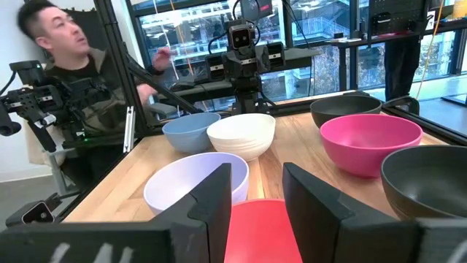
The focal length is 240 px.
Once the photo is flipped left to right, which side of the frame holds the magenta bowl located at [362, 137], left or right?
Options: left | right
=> left
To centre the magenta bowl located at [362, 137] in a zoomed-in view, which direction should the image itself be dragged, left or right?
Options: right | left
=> left
